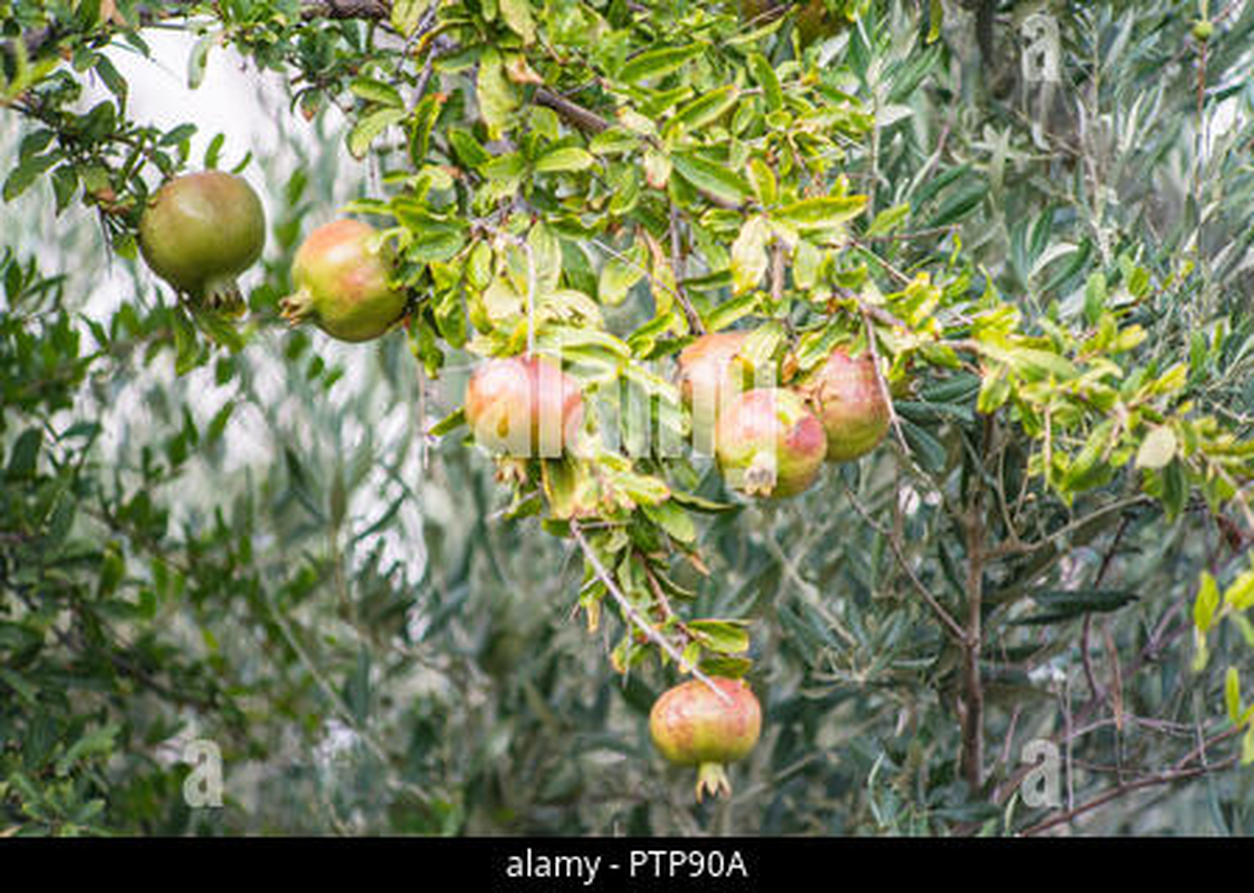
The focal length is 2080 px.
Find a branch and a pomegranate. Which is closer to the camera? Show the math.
Branch: pixel (638, 615), depth ≈ 117.5 cm
Pomegranate: pixel (205, 235), depth ≈ 135.7 cm
Comparison: 117.5 < 135.7
Answer: branch
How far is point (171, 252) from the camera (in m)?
1.361
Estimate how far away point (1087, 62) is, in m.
1.673
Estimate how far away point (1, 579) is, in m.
1.881
